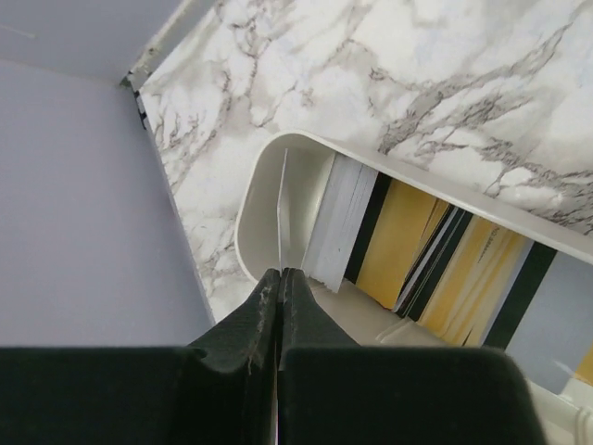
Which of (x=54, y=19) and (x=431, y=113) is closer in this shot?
(x=431, y=113)

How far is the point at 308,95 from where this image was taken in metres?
0.321

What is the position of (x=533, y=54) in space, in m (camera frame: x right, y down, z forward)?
(0.137, -0.097, 0.229)

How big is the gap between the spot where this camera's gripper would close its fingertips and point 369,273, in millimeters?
137

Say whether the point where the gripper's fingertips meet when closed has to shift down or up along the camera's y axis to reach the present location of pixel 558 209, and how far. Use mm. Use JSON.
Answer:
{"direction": "up", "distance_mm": 28}

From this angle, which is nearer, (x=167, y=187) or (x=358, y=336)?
(x=358, y=336)

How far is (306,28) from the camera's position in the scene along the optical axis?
0.319 metres

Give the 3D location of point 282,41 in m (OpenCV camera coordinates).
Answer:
(-0.012, -0.150, 0.333)

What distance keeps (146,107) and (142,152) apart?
0.064m

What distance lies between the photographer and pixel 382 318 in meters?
0.260

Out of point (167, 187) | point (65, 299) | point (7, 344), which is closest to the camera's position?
point (7, 344)

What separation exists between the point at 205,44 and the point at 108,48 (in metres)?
0.131

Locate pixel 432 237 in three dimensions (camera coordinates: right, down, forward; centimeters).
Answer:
(8.5, 1.0, 24.9)

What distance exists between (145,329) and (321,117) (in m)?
0.269

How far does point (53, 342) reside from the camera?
33.8cm

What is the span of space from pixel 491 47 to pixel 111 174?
385 millimetres

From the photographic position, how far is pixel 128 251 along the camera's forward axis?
0.423 metres

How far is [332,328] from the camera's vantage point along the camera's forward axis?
0.292ft

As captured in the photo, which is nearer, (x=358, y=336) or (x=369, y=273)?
(x=358, y=336)

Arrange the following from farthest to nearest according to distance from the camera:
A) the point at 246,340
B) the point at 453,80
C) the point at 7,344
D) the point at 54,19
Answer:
the point at 54,19, the point at 7,344, the point at 453,80, the point at 246,340

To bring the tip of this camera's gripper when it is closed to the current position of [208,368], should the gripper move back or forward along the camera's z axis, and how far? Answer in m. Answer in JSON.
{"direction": "back", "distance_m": 0.109}

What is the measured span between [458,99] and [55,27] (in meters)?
0.380

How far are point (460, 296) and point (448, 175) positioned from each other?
78 mm

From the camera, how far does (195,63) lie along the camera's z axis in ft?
1.296

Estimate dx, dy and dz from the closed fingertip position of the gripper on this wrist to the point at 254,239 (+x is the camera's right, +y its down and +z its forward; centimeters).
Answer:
(-2.4, -0.9, 12.1)

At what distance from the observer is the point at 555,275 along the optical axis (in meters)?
0.224

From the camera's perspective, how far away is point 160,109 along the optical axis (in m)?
0.432
